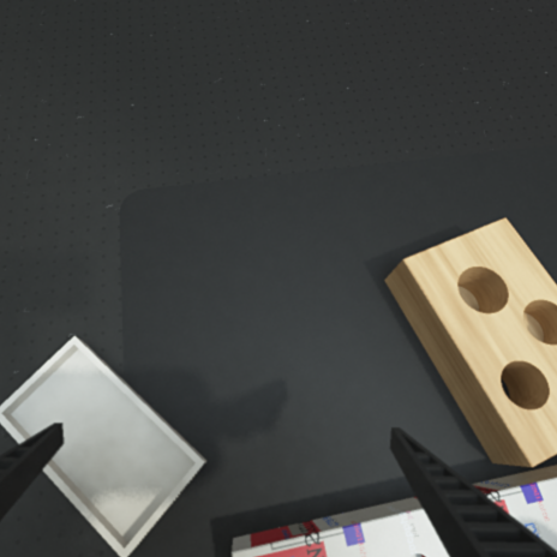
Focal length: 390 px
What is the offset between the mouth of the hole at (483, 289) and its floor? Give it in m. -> 0.026
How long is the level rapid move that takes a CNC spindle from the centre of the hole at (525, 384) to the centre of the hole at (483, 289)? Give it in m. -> 0.047
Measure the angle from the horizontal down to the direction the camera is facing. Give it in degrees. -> 67
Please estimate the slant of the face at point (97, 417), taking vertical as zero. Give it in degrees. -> 90
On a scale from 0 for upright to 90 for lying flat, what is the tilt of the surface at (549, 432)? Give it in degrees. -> 90
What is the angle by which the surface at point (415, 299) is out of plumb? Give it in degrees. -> 0
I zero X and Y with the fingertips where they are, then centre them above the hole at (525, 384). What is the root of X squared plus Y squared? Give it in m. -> 0.134
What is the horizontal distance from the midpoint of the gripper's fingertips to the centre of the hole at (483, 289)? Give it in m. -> 0.141
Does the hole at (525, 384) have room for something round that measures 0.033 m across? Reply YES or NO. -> NO
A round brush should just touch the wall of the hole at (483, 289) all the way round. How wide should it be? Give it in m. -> 0.025
